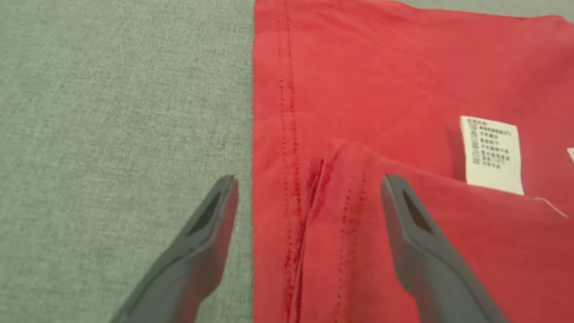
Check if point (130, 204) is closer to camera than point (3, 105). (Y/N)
Y
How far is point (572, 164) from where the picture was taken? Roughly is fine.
16 cm
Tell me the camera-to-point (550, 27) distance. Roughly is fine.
23 cm
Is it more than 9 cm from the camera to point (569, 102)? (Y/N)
Y
